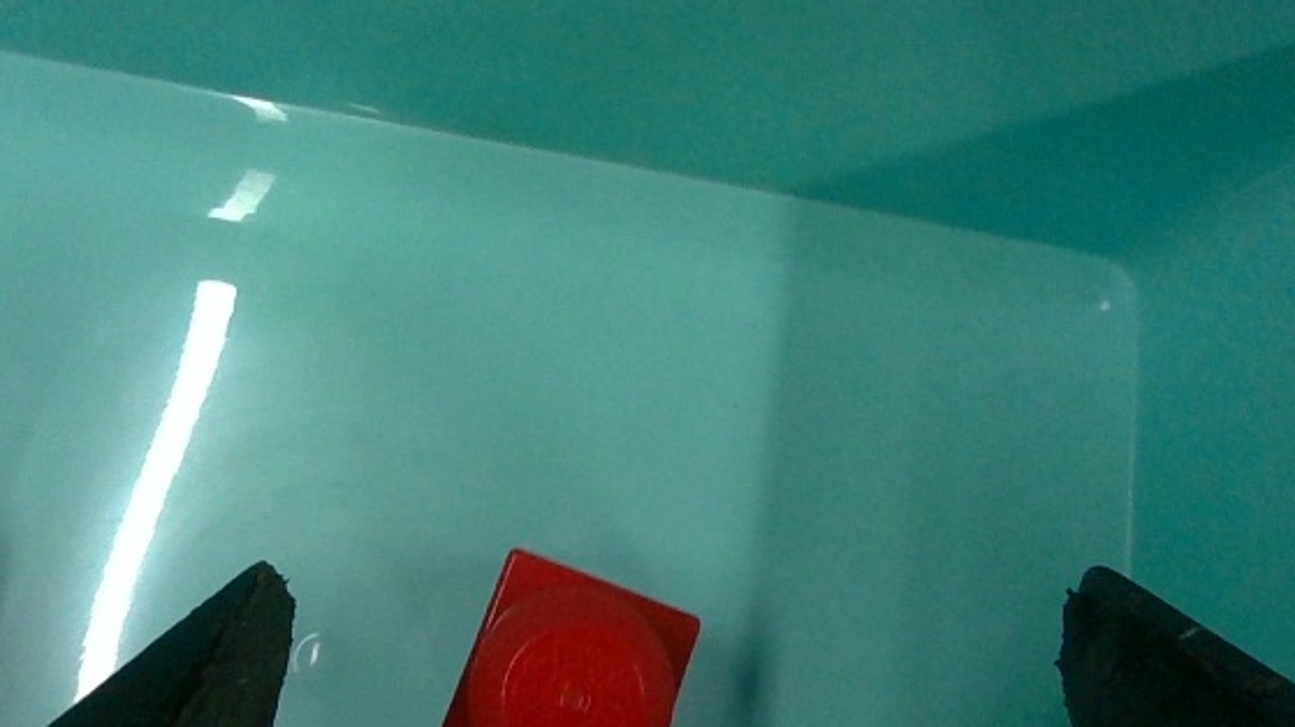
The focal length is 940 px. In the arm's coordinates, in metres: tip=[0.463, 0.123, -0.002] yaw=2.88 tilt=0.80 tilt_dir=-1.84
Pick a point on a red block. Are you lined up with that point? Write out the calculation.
Red block: pixel (571, 681)
Where the gripper would land, going straight down: (647, 590)
Offset right in the picture ~ -0.010 m
Offset up in the picture ~ -0.011 m
Picture right, in the arm's axes = (cos(yaw), sin(yaw)) = (cos(2.88), sin(2.88)) = (-0.966, 0.259)
Picture up, in the arm's axes = (-sin(yaw), cos(yaw)) = (-0.259, -0.966)
Move = offset right * picture right + offset up * picture up = -0.010 * (-0.966, 0.259) + (-0.011) * (-0.259, -0.966) = (0.013, 0.008) m
Goal = tip + move = (0.463, 0.123) + (0.013, 0.008) = (0.476, 0.131) m
Length of the move = sqrt(0.013**2 + 0.008**2) = 0.015 m
Lined up (within 0.02 m)? 0.015 < 0.02, so yes
